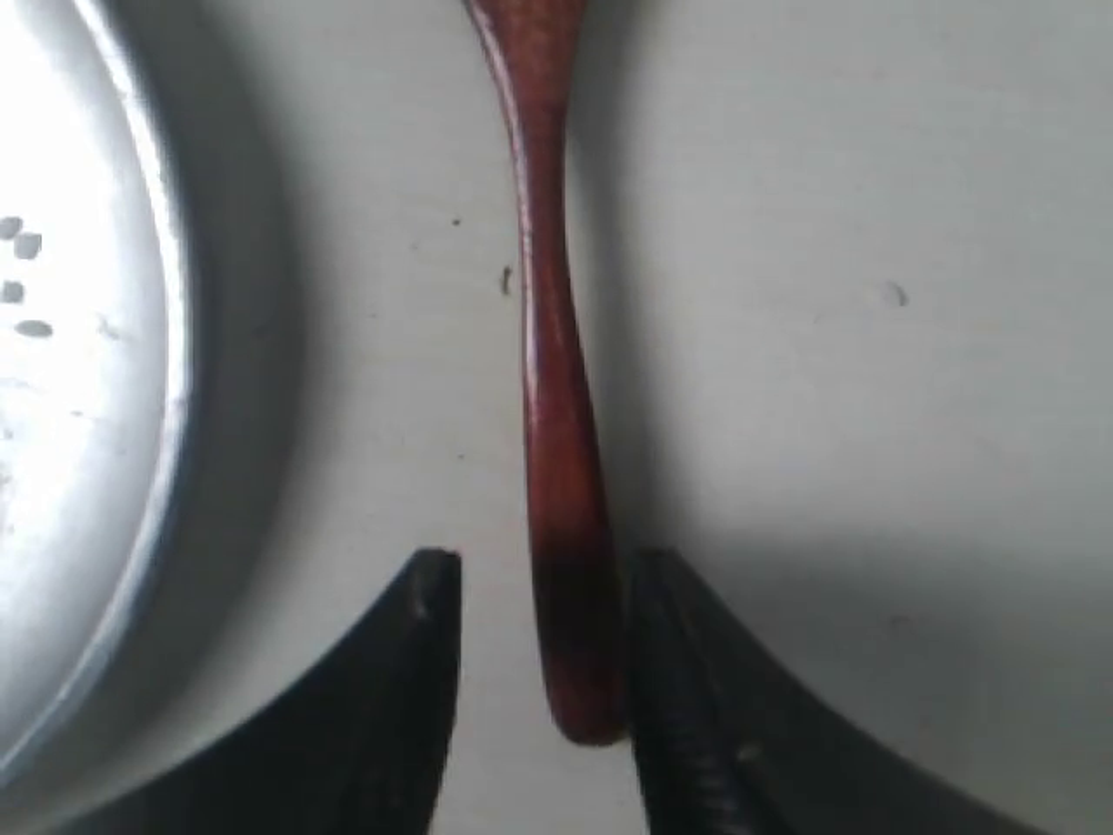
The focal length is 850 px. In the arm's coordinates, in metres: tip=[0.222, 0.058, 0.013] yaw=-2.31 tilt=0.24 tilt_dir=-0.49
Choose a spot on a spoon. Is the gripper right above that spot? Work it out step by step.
Spoon: at (527, 35)
Where the gripper would land: (554, 575)
Gap right in the image ~ -0.007 m
Gap up in the image ~ 0.083 m
Image right, in the arm's axes = (cos(yaw), sin(yaw)) = (cos(-2.31), sin(-2.31)) = (-0.674, -0.739)
Image up, in the arm's axes = (-sin(yaw), cos(yaw)) = (0.739, -0.674)
Move = gap right * image right + gap up * image up = -0.007 * (-0.674, -0.739) + 0.083 * (0.739, -0.674) = (0.066, -0.051) m
New position = tip + move = (0.222, 0.058) + (0.066, -0.051) = (0.288, 0.007) m
Length of the move = sqrt(0.066**2 + (-0.051)**2) = 0.083 m
Lined up (within 0.02 m)? 0.083 >= 0.02, so no
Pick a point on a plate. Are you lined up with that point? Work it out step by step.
Plate: at (94, 270)
Where the gripper would land: (554, 575)
Gap right in the image ~ -0.078 m
Gap up in the image ~ 0.045 m
Image right, in the arm's axes = (cos(yaw), sin(yaw)) = (cos(-2.31), sin(-2.31)) = (-0.674, -0.739)
Image up, in the arm's axes = (-sin(yaw), cos(yaw)) = (0.739, -0.674)
Move = gap right * image right + gap up * image up = -0.078 * (-0.674, -0.739) + 0.045 * (0.739, -0.674) = (0.086, 0.027) m
New position = tip + move = (0.222, 0.058) + (0.086, 0.027) = (0.308, 0.085) m
Length of the move = sqrt(0.086**2 + 0.027**2) = 0.090 m
Lined up (within 0.02 m)? 0.090 >= 0.02, so no
